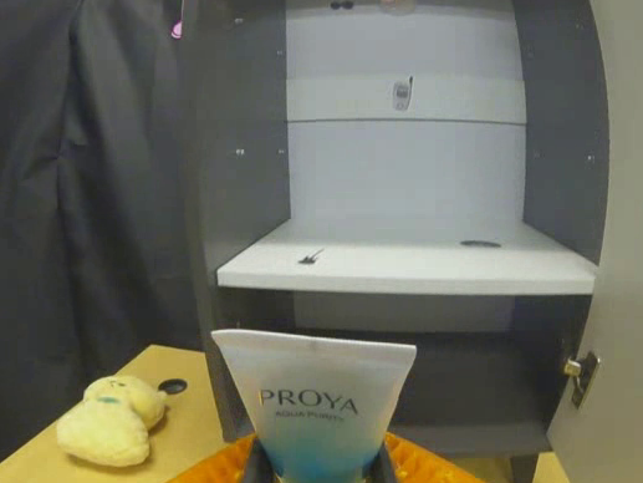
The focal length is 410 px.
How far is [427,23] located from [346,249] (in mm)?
171

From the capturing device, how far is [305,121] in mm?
233

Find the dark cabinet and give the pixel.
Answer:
(235,112)

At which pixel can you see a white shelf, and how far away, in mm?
[406,267], 140 mm

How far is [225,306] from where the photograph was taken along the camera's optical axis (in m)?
0.15

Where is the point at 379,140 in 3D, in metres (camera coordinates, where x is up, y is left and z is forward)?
(0.067, -0.033, 0.228)

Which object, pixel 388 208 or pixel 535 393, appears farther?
pixel 388 208

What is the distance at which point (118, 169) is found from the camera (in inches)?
15.80

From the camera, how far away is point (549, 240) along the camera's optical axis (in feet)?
0.58

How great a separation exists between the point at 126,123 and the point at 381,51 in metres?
0.31

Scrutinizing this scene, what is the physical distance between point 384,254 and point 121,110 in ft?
1.28

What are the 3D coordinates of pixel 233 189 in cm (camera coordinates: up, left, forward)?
(2.4, 3.5, 15.7)

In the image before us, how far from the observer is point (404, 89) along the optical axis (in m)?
0.22

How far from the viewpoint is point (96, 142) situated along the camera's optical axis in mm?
396

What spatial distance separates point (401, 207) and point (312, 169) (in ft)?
0.19

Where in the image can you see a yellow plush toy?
[110, 421]

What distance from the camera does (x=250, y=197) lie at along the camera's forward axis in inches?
6.93

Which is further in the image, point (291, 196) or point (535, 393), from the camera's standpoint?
point (291, 196)

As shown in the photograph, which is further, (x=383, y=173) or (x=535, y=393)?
(x=383, y=173)

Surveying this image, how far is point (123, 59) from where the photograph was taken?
401 millimetres
